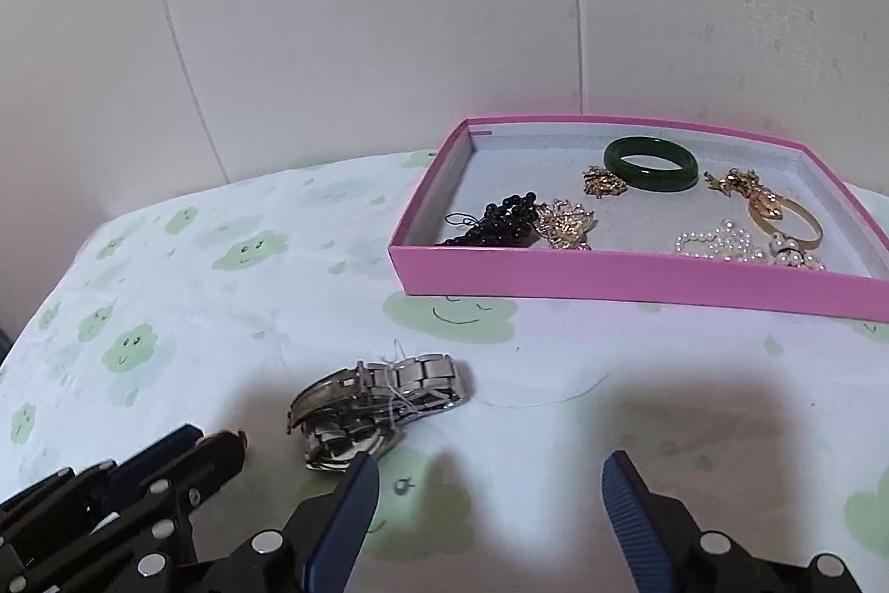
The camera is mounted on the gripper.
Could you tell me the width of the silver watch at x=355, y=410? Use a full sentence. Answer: The real width of the silver watch at x=355, y=410 is roughly 33 millimeters.
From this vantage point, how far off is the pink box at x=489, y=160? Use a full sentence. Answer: The range from the camera to the pink box at x=489, y=160 is 308 millimeters.
